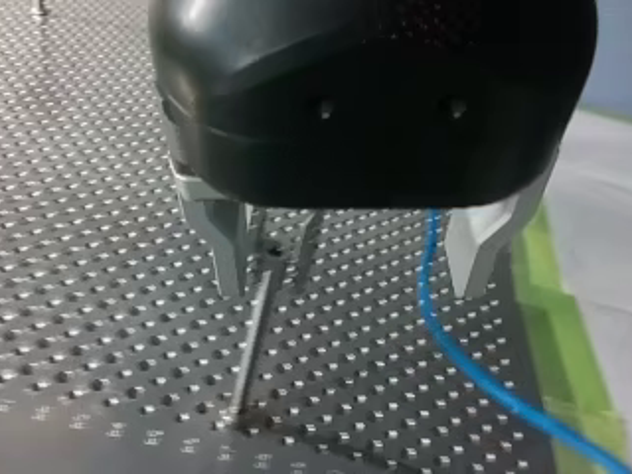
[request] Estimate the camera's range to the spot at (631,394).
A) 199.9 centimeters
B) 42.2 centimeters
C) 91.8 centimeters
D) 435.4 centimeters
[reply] B
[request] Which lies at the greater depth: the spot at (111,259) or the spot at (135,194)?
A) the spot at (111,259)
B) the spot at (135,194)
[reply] B
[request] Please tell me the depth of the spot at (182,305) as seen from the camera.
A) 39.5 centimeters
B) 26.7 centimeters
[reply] A
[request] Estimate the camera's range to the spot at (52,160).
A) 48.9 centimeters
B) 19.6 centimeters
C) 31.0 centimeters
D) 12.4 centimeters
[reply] A
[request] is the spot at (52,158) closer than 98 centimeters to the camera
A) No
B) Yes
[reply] B
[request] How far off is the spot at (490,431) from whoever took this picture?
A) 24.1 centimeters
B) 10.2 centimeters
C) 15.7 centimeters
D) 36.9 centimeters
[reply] D
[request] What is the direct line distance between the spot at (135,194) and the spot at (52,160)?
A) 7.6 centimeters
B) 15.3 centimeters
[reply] A
